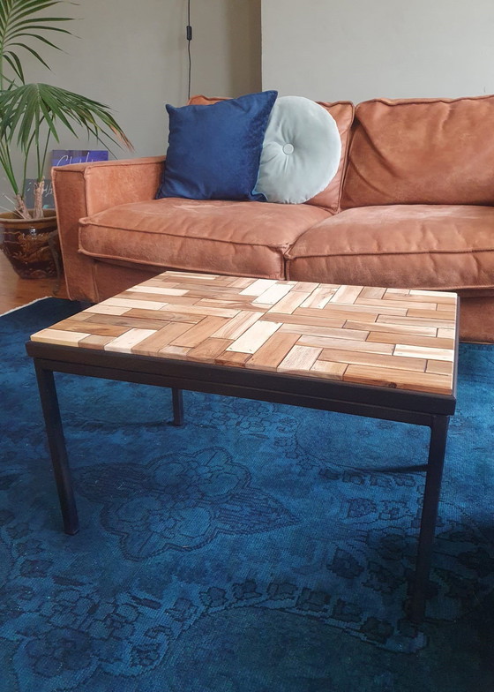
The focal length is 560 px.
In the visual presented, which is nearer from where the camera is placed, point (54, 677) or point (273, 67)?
point (54, 677)

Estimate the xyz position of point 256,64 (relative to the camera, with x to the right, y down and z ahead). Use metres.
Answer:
(0.05, -1.47, 2.92)

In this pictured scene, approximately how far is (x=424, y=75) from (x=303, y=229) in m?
1.10

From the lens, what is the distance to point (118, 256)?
189 cm

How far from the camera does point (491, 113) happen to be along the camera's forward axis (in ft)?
6.58

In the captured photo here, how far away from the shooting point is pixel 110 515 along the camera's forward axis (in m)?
1.14

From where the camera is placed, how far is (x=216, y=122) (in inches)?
85.2

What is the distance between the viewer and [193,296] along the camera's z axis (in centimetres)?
120

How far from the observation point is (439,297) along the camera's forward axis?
44.8 inches

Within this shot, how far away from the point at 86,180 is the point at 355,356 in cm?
143

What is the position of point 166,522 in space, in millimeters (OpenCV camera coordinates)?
(-161, 350, 1115)

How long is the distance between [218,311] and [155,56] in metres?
2.66

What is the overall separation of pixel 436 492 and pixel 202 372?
378 millimetres

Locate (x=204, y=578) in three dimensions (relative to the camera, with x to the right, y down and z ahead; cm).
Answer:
(-7, 40, 97)

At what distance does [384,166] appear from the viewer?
84.4 inches

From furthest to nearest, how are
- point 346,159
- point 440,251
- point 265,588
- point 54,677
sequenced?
point 346,159 > point 440,251 > point 265,588 > point 54,677

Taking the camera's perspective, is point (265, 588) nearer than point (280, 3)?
Yes

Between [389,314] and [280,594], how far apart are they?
1.74 ft

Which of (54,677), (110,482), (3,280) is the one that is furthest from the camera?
(3,280)

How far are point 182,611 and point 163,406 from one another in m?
0.73

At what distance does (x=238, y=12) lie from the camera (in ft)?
9.55

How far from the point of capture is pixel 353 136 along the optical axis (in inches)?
88.8

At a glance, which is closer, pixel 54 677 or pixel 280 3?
pixel 54 677
